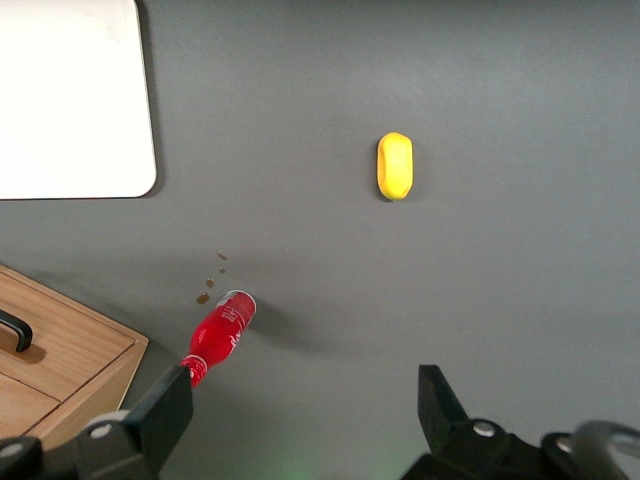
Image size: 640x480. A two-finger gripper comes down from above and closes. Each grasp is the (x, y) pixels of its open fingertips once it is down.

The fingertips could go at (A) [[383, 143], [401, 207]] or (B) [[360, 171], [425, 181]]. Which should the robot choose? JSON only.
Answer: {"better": "B", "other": "finger_hits_object"}

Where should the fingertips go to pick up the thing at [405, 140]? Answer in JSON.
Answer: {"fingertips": [[369, 168], [417, 165]]}

